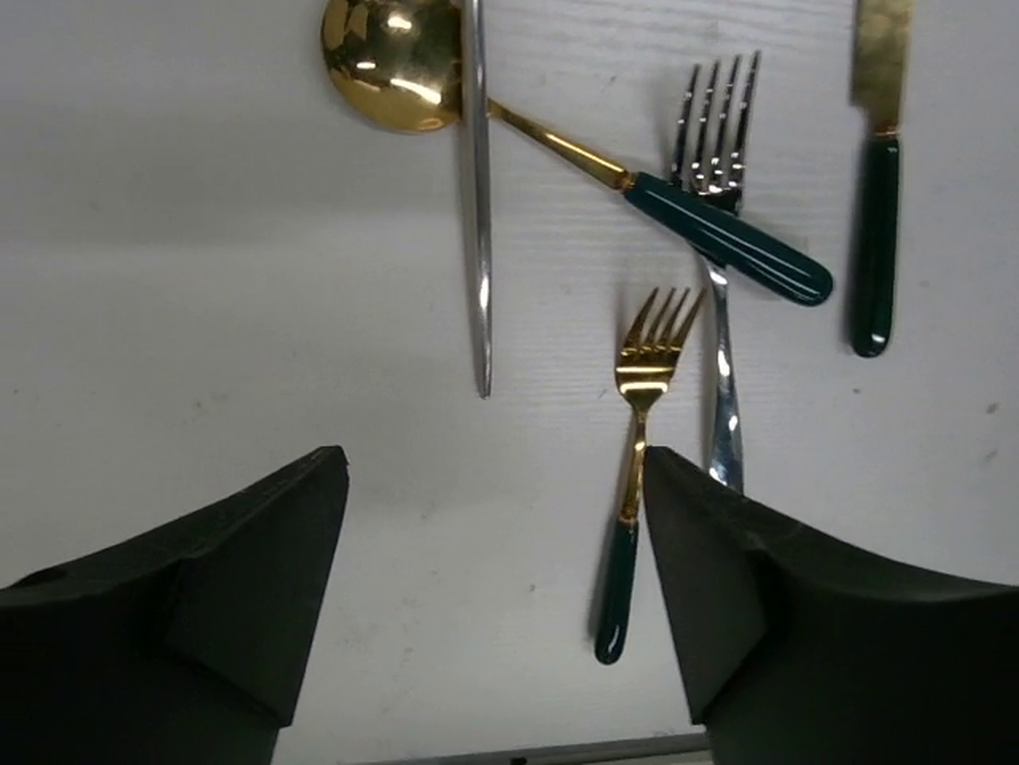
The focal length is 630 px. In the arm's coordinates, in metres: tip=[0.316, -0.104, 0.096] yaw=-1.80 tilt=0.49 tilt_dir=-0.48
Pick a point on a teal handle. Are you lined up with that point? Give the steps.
Teal handle: at (734, 243)
Where the gripper would land: (466, 343)
Offset right in the image ≈ 0.091 m
Offset up in the image ≈ 0.037 m
Image right, in the arm's axes = (cos(yaw), sin(yaw)) = (cos(-1.80), sin(-1.80)) = (-0.227, -0.974)
Image up, in the arm's axes = (-sin(yaw), cos(yaw)) = (0.974, -0.227)
Move = offset right × image right + offset up × image up = 0.091 × (-0.227, -0.974) + 0.037 × (0.974, -0.227) = (0.015, -0.097) m
New position = tip + move = (0.316, -0.104) + (0.015, -0.097) = (0.331, -0.201) m
Length of the move = √(0.015² + (-0.097)²) = 0.098 m
Lined up (within 0.02 m)? 0.098 ≥ 0.02, so no
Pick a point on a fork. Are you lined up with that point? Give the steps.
Fork: at (648, 354)
Where the gripper would land: (466, 343)
Offset right in the image ≈ 0.068 m
Offset up in the image ≈ -0.007 m
Image right, in the arm's axes = (cos(yaw), sin(yaw)) = (cos(-1.80), sin(-1.80)) = (-0.227, -0.974)
Image up, in the arm's axes = (-sin(yaw), cos(yaw)) = (0.974, -0.227)
Move = offset right × image right + offset up × image up = 0.068 × (-0.227, -0.974) + (-0.007) × (0.974, -0.227) = (-0.022, -0.065) m
New position = tip + move = (0.316, -0.104) + (-0.022, -0.065) = (0.294, -0.169) m
Length of the move = √((-0.022)² + (-0.065)²) = 0.069 m
Lined up (within 0.02 m)? 0.069 ≥ 0.02, so no
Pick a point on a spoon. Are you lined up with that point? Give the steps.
Spoon: at (390, 51)
Where the gripper would land: (466, 343)
Offset right in the image ≈ -0.019 m
Offset up in the image ≈ 0.093 m
Image right, in the arm's axes = (cos(yaw), sin(yaw)) = (cos(-1.80), sin(-1.80)) = (-0.227, -0.974)
Image up, in the arm's axes = (-sin(yaw), cos(yaw)) = (0.974, -0.227)
Move = offset right × image right + offset up × image up = -0.019 × (-0.227, -0.974) + 0.093 × (0.974, -0.227) = (0.095, -0.003) m
New position = tip + move = (0.316, -0.104) + (0.095, -0.003) = (0.411, -0.107) m
Length of the move = √(0.095² + (-0.003)²) = 0.095 m
Lined up (within 0.02 m)? 0.095 ≥ 0.02, so no
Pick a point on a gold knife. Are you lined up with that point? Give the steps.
Gold knife: at (882, 23)
Where the gripper would land: (466, 343)
Offset right in the image ≈ 0.135 m
Offset up in the image ≈ 0.102 m
Image right, in the arm's axes = (cos(yaw), sin(yaw)) = (cos(-1.80), sin(-1.80)) = (-0.227, -0.974)
Image up, in the arm's axes = (-sin(yaw), cos(yaw)) = (0.974, -0.227)
Move = offset right × image right + offset up × image up = 0.135 × (-0.227, -0.974) + 0.102 × (0.974, -0.227) = (0.069, -0.155) m
New position = tip + move = (0.316, -0.104) + (0.069, -0.155) = (0.385, -0.259) m
Length of the move = √(0.069² + (-0.155)²) = 0.170 m
Lined up (within 0.02 m)? 0.170 ≥ 0.02, so no
